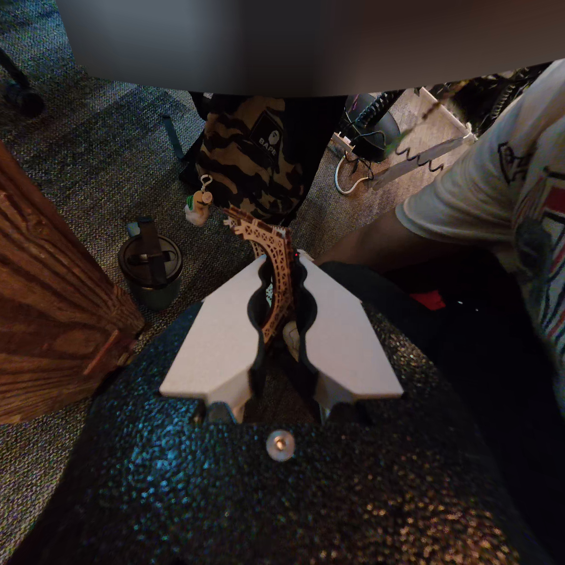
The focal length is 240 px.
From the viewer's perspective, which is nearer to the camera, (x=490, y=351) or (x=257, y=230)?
(x=257, y=230)

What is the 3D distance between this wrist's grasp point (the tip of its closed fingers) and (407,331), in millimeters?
172

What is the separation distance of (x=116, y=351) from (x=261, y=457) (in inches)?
21.05

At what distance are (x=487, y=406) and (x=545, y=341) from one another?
78 mm

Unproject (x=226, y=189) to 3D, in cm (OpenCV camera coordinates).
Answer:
(-14.2, -23.5, 60.1)

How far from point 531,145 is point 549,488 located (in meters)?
0.29

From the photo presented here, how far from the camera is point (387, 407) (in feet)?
0.20

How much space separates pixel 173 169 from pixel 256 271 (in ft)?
2.74

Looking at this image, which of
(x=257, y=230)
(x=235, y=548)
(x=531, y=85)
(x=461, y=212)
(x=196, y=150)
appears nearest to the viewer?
(x=235, y=548)

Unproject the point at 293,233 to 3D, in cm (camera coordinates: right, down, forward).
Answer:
(4.3, -18.7, 90.5)

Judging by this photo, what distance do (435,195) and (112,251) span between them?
0.73 meters

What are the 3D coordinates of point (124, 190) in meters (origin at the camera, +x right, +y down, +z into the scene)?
(-0.463, -0.269, 0.695)

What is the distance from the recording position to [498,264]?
0.32m

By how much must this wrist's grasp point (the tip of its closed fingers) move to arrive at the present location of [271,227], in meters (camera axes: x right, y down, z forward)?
(-0.006, -0.013, -0.034)

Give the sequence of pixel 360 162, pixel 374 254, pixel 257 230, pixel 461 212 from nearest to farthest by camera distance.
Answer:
pixel 257 230, pixel 461 212, pixel 374 254, pixel 360 162

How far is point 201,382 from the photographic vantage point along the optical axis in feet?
0.22

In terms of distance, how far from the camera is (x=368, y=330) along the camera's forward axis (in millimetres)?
83

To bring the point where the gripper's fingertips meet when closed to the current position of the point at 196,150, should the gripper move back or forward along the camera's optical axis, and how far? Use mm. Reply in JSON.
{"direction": "forward", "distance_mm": 630}

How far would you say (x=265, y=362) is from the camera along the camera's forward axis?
72.9 cm

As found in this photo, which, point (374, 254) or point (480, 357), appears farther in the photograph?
point (374, 254)

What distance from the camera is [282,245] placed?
12.4 centimetres

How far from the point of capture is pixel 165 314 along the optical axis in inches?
25.13

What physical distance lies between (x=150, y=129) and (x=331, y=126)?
2.220ft

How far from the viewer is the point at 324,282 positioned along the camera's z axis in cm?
10.8

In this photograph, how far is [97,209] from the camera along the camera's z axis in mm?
650

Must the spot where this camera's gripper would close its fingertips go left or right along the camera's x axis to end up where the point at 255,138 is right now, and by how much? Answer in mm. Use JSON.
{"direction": "left", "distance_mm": 56}

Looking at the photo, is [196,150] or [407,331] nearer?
[407,331]
